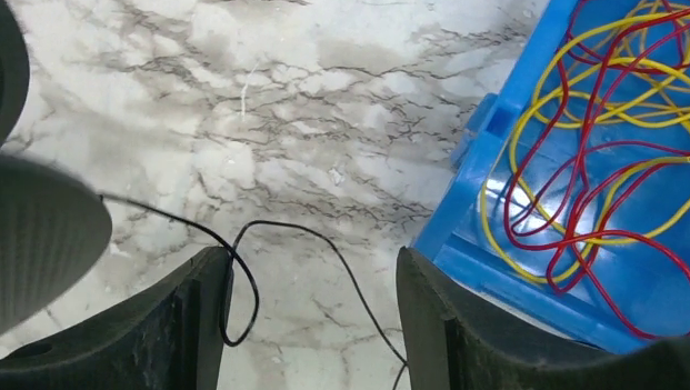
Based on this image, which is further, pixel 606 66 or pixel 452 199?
pixel 606 66

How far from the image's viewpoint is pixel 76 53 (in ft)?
1.094

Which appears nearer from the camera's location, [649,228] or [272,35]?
[649,228]

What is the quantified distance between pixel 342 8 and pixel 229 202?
14.8 centimetres

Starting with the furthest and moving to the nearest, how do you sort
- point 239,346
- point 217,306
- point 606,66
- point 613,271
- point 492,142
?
point 239,346
point 613,271
point 606,66
point 492,142
point 217,306

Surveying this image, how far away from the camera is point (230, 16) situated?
1.058 feet

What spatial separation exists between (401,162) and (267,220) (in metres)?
0.094

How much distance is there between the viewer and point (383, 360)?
0.990 feet

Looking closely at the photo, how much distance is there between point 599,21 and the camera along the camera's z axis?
29.3cm

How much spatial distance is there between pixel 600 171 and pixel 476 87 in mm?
89

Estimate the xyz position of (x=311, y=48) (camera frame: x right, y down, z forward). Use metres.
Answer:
(-0.022, -0.096, 0.316)

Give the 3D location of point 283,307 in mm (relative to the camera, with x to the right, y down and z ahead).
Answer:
(-40, 72, 310)

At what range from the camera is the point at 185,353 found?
0.100 m

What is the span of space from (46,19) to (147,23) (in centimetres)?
7.9

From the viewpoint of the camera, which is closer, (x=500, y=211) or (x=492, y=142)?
(x=492, y=142)

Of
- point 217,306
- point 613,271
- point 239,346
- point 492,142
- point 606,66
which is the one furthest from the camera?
point 239,346

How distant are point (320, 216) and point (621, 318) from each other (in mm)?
184

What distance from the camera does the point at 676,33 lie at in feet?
0.866

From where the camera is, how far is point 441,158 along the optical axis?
0.304 meters

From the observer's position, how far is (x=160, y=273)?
319 mm

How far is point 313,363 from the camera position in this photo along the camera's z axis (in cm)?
30.6

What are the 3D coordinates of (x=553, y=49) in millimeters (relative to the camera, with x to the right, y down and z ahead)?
(81, -57, 190)

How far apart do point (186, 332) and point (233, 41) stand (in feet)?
0.854
